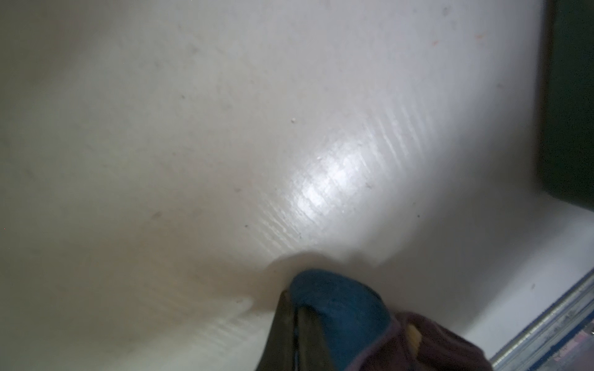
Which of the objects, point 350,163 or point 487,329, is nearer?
point 350,163

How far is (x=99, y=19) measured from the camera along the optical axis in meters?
0.050

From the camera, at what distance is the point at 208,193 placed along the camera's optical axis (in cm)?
7.1

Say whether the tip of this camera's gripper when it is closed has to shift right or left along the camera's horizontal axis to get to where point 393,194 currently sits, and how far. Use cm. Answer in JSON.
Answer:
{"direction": "right", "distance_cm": 4.3}

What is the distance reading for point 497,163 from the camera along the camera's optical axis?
0.101 meters

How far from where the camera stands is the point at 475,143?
3.66 inches

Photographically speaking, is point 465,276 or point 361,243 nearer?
point 361,243

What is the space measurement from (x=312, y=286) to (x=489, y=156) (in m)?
0.101

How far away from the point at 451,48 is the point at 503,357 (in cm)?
25.4

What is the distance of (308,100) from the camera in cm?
6.8

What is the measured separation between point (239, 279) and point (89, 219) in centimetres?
5.3

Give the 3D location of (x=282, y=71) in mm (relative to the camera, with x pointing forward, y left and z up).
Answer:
(64, 4, 33)

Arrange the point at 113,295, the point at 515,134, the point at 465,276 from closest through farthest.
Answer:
the point at 113,295 → the point at 515,134 → the point at 465,276

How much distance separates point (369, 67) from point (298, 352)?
0.092 m

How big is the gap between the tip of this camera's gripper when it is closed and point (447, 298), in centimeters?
10.3

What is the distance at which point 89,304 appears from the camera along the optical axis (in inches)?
2.83

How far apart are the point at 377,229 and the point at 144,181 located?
0.303 ft

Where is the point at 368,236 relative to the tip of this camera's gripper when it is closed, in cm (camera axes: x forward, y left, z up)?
(0.2, -3.4, 2.8)

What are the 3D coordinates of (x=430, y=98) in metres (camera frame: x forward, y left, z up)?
(0.080, -0.051, 0.031)

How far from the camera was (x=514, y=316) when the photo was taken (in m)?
0.166

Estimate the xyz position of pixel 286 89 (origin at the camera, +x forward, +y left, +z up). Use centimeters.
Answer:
(6.6, 0.3, 2.8)

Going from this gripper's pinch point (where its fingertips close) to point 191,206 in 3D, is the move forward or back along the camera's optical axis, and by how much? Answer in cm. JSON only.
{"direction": "back", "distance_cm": 2.4}

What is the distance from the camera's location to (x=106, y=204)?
2.50 inches

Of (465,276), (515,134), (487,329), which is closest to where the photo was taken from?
(515,134)

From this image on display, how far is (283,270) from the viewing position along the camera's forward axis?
90mm

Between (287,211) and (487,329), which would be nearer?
(287,211)

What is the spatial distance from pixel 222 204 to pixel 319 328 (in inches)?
2.05
